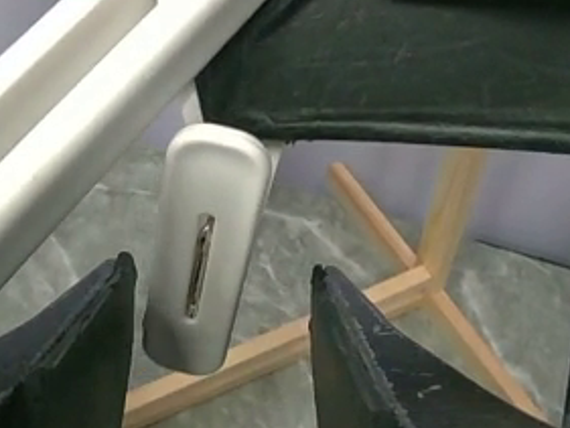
Am I right that the point at column 205, row 426 is closer to the camera than the dangling white clip at column 209, row 248, or not?
(A) No
(B) Yes
A
Let me know the depth of the point at column 355, row 100.
(A) 125 mm
(B) 20 mm
(C) 69 mm
(D) 37 mm
A
The point at column 185, row 418 is how far from the camera?
(A) 384 mm
(B) 274 mm
(C) 755 mm
(D) 539 mm
D
Say the depth of the point at column 443, row 353.
(A) 351 mm
(B) 580 mm
(C) 957 mm
(D) 213 mm
B
How far away does the frame bar at column 76, row 82 sit from the point where this was shot?
(A) 105 mm
(B) 57 mm
A
Determine whether the point at column 469, row 384 or the point at column 250, row 376 is closer to the camera.
(A) the point at column 250, row 376
(B) the point at column 469, row 384
B
how far away is the point at column 335, row 61 from the camera in this shot
(A) 195 mm
(B) 308 mm
(C) 124 mm
(D) 485 mm
C
